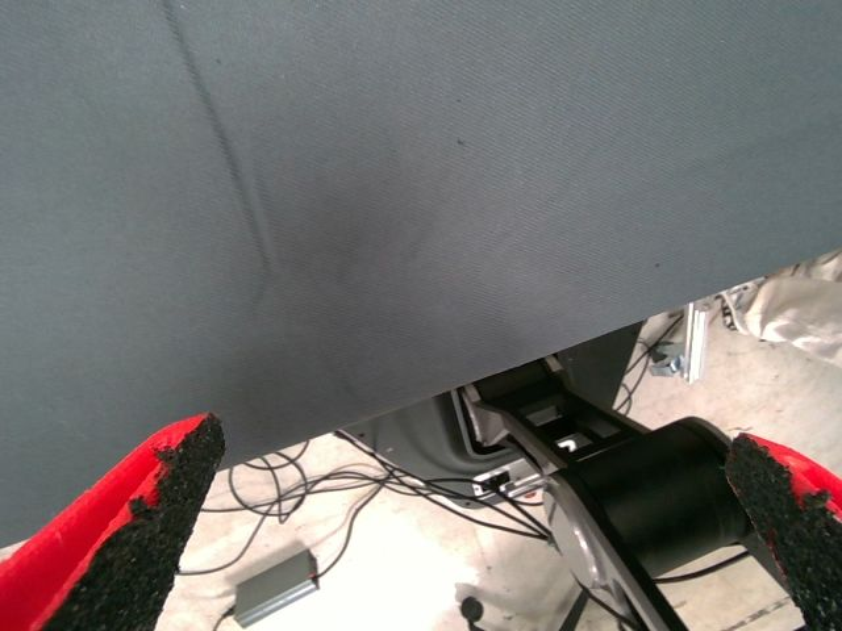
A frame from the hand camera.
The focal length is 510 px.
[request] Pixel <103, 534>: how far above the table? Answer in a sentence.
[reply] Its height is 10.5 cm.
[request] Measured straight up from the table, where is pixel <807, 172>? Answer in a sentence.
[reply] Its height is 0.0 cm.
